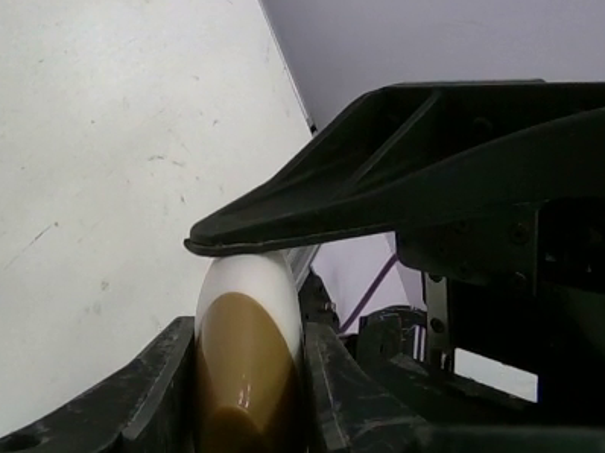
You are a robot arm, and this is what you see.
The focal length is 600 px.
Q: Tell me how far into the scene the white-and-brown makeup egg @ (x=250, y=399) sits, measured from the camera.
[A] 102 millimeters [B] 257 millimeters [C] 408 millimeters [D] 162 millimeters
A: [A] 102 millimeters
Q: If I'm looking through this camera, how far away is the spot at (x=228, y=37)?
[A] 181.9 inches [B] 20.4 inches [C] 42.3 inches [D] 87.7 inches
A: [B] 20.4 inches
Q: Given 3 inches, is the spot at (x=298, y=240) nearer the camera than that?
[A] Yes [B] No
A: [B] No
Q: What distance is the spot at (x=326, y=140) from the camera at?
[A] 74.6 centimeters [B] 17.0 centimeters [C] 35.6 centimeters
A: [B] 17.0 centimeters
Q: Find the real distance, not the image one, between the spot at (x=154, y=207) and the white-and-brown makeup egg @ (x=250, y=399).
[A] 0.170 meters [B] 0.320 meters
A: [B] 0.320 meters
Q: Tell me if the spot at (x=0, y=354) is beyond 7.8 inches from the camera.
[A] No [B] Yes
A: [B] Yes
